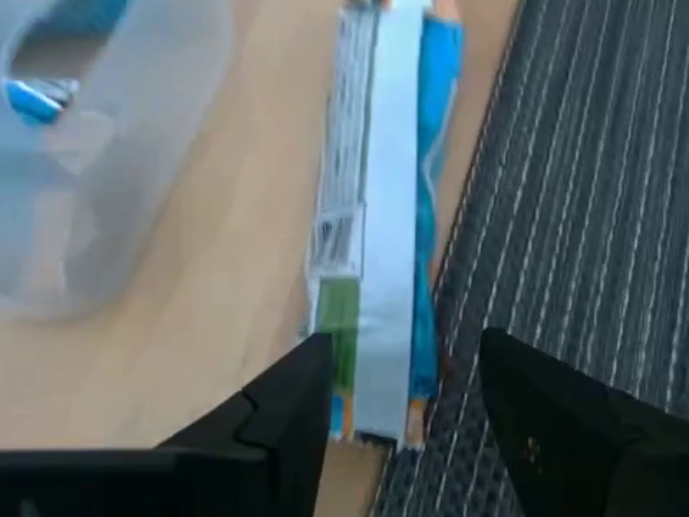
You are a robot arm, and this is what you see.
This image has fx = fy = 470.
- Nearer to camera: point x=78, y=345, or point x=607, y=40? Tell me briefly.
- Point x=78, y=345, it seems.
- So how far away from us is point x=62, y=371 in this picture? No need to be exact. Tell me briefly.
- Depth: 5 inches.
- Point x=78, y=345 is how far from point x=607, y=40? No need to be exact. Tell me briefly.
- Just about 8 inches.
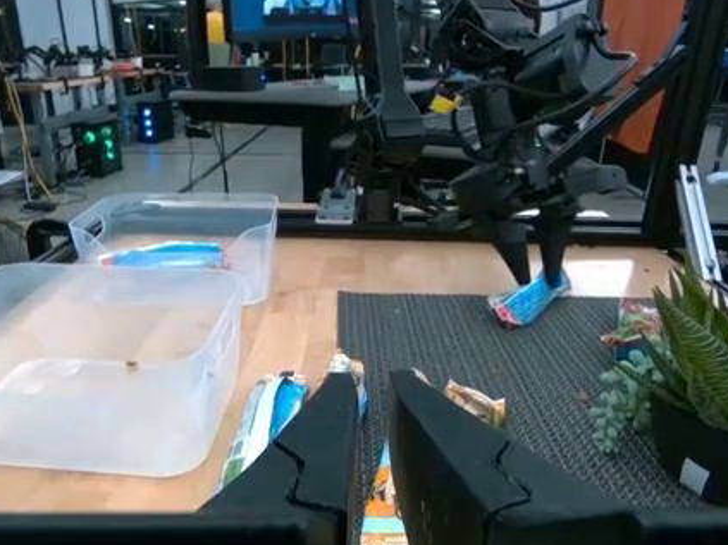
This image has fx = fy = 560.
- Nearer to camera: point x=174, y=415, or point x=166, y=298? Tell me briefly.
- Point x=174, y=415, it seems.
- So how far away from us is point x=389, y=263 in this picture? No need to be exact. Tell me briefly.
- Depth: 26 inches.
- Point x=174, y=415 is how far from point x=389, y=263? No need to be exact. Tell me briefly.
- Just about 16 inches.
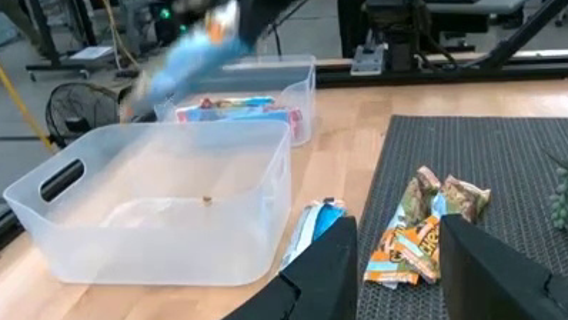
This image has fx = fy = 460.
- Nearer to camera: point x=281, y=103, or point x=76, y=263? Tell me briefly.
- Point x=76, y=263, it seems.
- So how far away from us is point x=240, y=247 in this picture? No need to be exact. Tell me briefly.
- Depth: 14 inches.
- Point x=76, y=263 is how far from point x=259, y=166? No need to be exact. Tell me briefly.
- Just about 7 inches.
